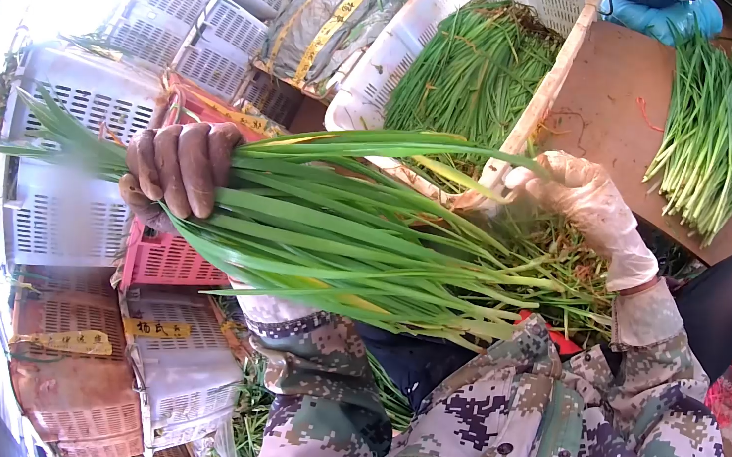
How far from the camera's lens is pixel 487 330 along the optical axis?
26.4 centimetres

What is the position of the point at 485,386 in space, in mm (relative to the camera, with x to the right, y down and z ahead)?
(130, 178, 289)

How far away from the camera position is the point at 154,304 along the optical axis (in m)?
0.744

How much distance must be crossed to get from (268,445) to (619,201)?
39.3cm

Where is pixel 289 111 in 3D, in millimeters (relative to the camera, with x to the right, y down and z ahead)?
(-396, -591, 1430)

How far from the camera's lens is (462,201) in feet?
1.538

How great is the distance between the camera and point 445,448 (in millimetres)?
206

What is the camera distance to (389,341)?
41.4 centimetres

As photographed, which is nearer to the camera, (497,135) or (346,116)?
(497,135)

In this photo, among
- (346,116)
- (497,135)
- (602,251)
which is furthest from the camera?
(346,116)

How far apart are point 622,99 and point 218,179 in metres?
0.637

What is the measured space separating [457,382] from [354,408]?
0.561 ft

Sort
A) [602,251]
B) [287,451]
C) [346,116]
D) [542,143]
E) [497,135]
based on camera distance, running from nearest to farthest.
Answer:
1. [287,451]
2. [602,251]
3. [542,143]
4. [497,135]
5. [346,116]

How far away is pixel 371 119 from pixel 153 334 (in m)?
0.834

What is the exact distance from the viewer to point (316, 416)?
0.797ft

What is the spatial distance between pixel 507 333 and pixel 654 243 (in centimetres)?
49.5

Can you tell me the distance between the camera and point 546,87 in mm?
410

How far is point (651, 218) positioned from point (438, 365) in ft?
1.381

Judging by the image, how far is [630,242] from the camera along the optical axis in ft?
0.660

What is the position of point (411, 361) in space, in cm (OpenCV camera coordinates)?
(6.4, 19.3, 40.9)

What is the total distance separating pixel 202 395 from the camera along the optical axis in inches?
25.48

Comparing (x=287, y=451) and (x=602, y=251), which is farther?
(x=602, y=251)

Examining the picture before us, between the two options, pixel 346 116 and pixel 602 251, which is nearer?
pixel 602 251
